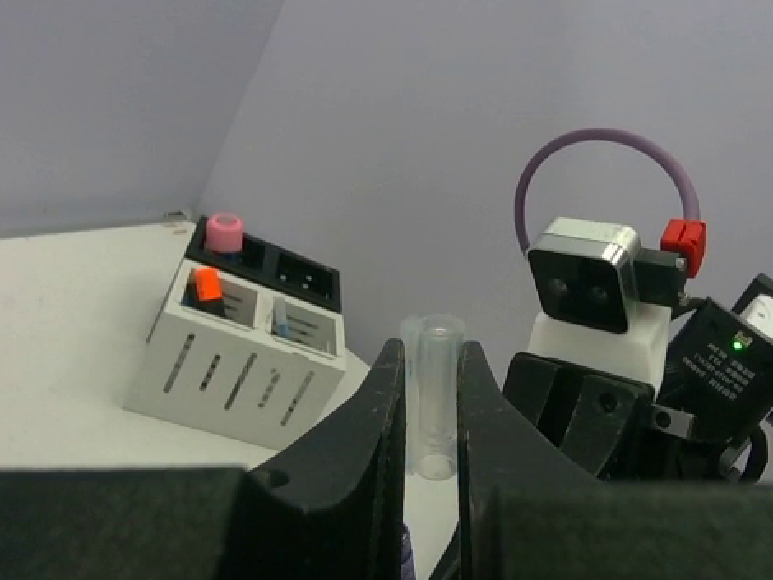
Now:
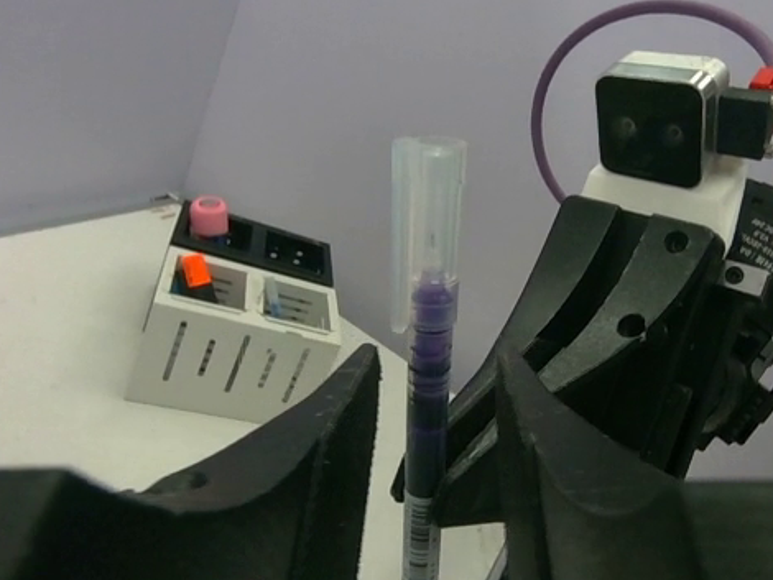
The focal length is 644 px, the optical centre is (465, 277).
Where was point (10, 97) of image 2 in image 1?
[42, 102]
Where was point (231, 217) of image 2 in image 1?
[245, 236]
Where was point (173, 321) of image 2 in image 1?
[181, 332]
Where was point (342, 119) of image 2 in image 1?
[362, 150]
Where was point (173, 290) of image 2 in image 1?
[184, 301]
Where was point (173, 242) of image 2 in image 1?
[187, 255]
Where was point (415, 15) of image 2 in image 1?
[442, 57]
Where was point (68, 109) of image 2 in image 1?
[95, 118]
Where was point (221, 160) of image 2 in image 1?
[237, 181]
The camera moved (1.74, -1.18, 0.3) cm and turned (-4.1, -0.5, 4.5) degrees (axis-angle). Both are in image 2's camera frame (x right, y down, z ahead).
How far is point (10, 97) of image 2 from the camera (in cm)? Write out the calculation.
Match in image 1: (42, 102)
Lens distortion: small
Without the rotation = (42, 102) rotated by (4.1, 0.5, -4.5) degrees = (27, 87)
Disparity in x = 27 − 10 = 17 px
Pixels from centre = 27 − 465 = -438 px
Depth = (focal length × move right − pixels from centre × move ahead) ÷ disparity = (644 × 1.74 − (-438) × 0.3) ÷ 17 = (1120.56 − (-131.4)) ÷ 17 = 1251.96 ÷ 17 = 73.6 cm
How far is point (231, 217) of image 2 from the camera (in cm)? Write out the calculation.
Match in image 1: (245, 236)
Lens distortion: small
Without the rotation = (245, 236) rotated by (4.1, 0.5, -4.5) degrees = (246, 207)
Disparity in x = 246 − 231 = 15 px
Pixels from centre = 246 − 465 = -219 px
Depth = (focal length × move right − pixels from centre × move ahead) ÷ disparity = (644 × 1.74 − (-219) × 0.3) ÷ 15 = (1120.56 − (-65.7)) ÷ 15 = 1186.26 ÷ 15 = 79.1 cm
